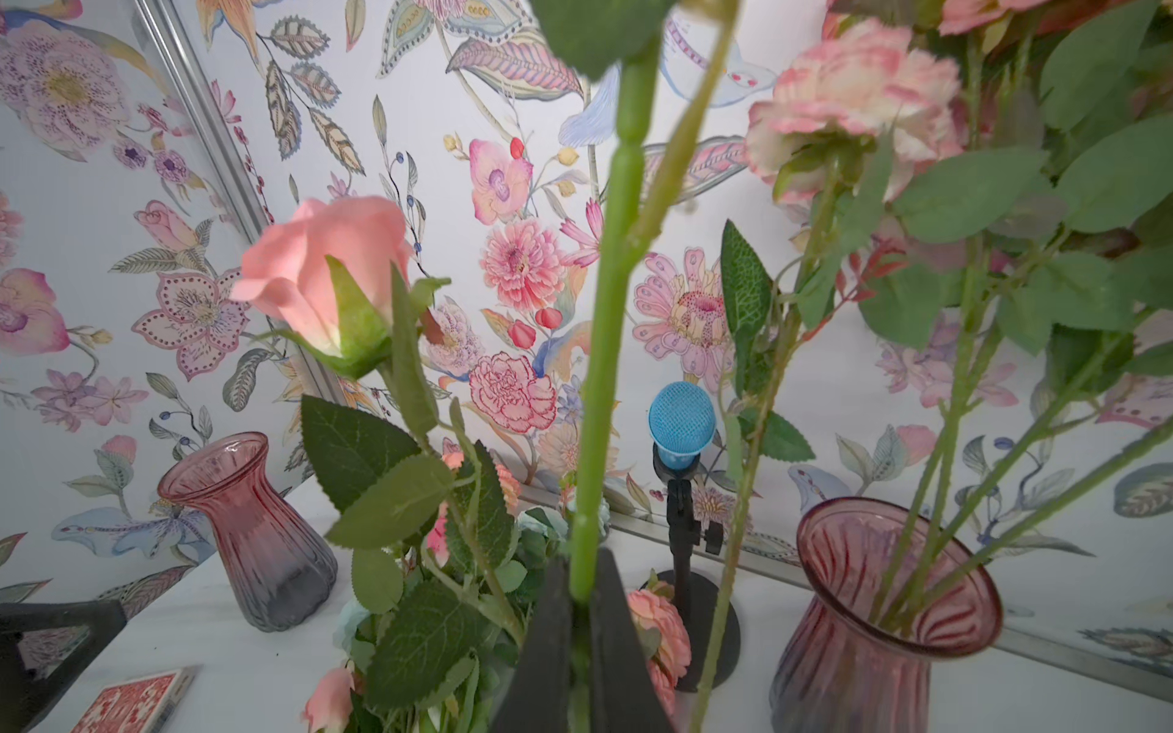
Under the convention that brightness falls off with distance from the lens in a depth image, which object shows up more brightly, the vase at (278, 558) or the blue microphone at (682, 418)?
Answer:
the blue microphone
Suppose a detector swapped the horizontal pixel positions of the blue microphone and the vase, with x growing rightward. Would the x-value it gives the vase be too large or too small?
Answer:
too large
Suppose a depth sensor read the vase as exactly as far away as the blue microphone, and the reading for the blue microphone was accurate. Was the reading for the vase too low or too high?
Answer:
too low
If your gaze crosses the photo side to side and lands on the blue microphone later than the vase, which edge is it heading toward, right or left?
Answer:
right
Using screen coordinates where y increases downward, is the dy needed to move a cursor from the blue microphone to the vase positive or negative?
Answer:
positive
